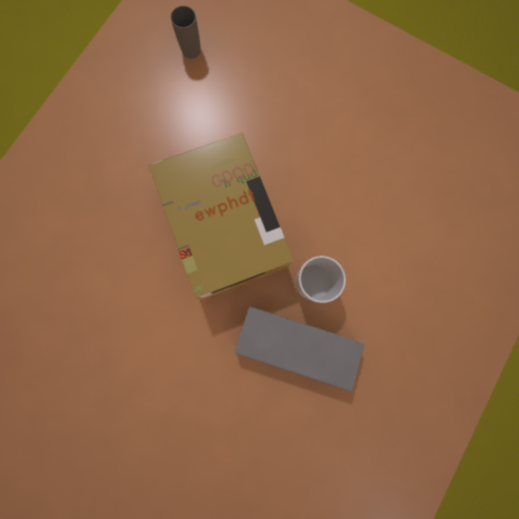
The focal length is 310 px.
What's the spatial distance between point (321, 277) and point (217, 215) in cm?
15.7 centimeters
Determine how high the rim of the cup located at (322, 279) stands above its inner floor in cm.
5.1 centimeters
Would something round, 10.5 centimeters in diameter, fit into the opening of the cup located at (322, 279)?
nope
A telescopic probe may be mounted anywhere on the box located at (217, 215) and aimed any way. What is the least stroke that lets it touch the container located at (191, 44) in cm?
16.2 centimeters
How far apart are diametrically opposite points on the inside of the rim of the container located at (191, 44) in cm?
3.0 centimeters
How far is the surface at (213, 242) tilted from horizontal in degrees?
0 degrees
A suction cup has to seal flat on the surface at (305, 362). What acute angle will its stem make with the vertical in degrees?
0 degrees
